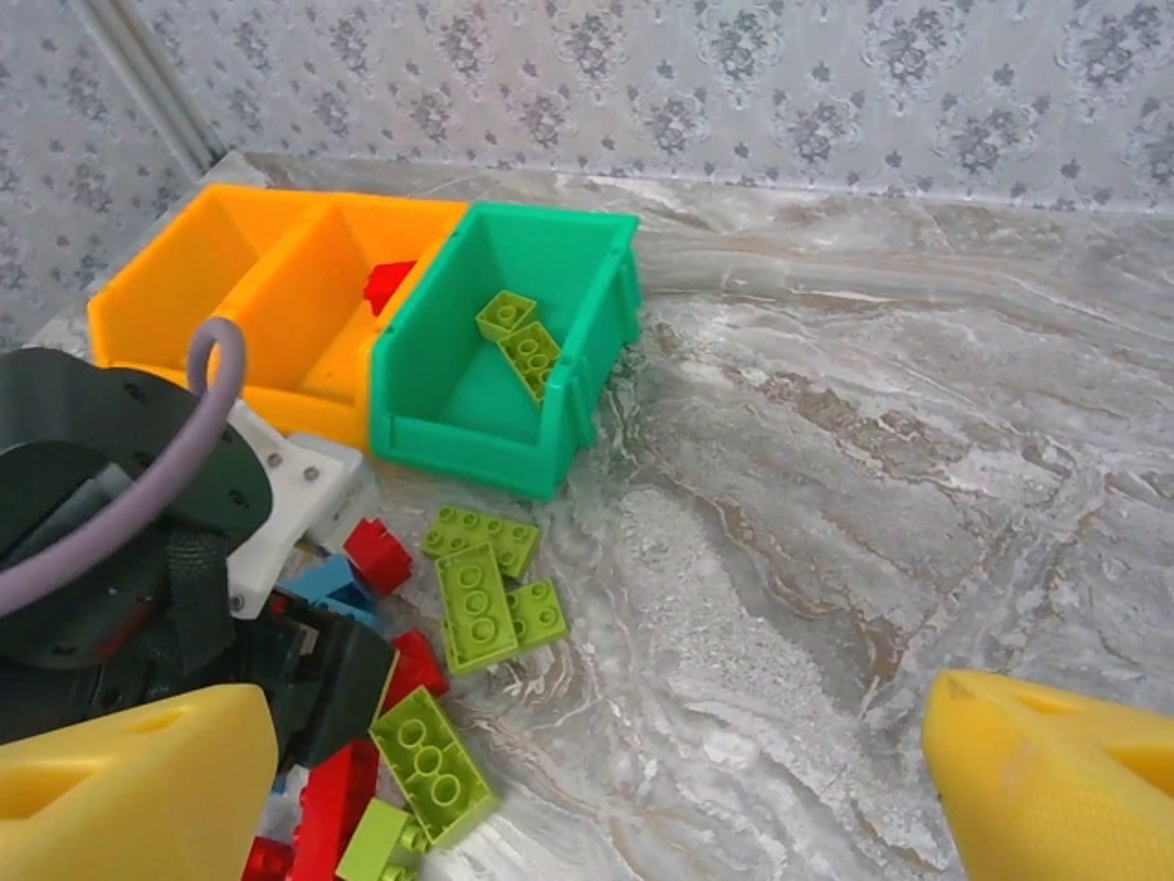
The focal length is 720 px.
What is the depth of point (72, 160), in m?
0.689
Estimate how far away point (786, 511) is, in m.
0.394
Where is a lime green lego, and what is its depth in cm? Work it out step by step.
Pixel: (450, 797)
Endpoints: (393, 707), (470, 830)
Size in pixels = √((470 − 393)² + (830 − 707)²) = 145 px
Real size ≈ 6.7 cm
Depth = focal length × real size / size in pixels = 720 × 6.7 / 145 = 33.3 cm
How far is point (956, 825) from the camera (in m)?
0.088
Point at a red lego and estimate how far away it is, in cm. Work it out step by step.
Pixel: (373, 549)
Endpoints: (359, 572), (395, 540)
Size in pixels = √((395 − 359)² + (572 − 540)²) = 48 px
Real size ≈ 2.5 cm
Depth = focal length × real size / size in pixels = 720 × 2.5 / 48 = 37.5 cm
